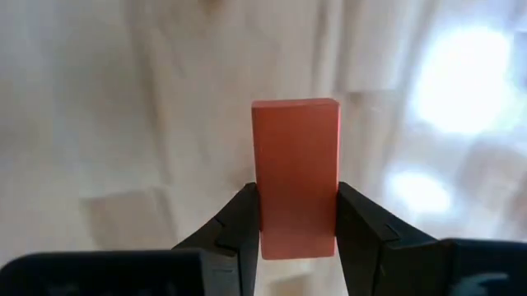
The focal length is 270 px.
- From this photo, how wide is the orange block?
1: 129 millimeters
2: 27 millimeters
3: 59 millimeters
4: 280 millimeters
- 2
